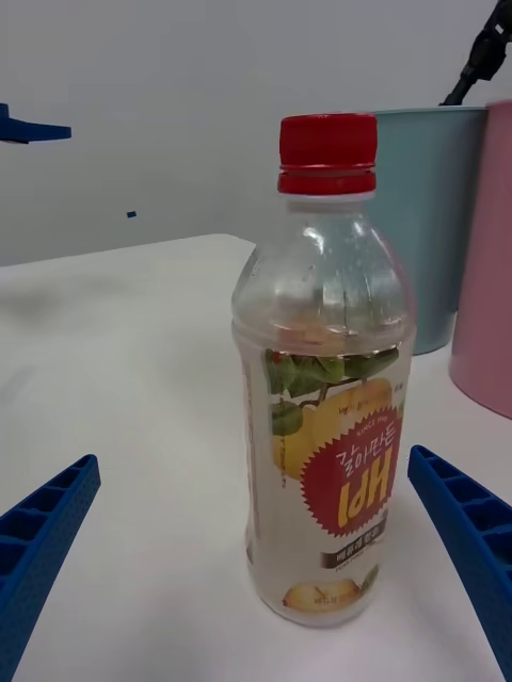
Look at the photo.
[request] For this image, determine the depth of the bottle at (324,333). Tell me briefly.
[reply] It's 13.1 centimetres away.
[request] Can you tell whether the bottle at (324,333) is broader than 3 centimetres?
[reply] yes
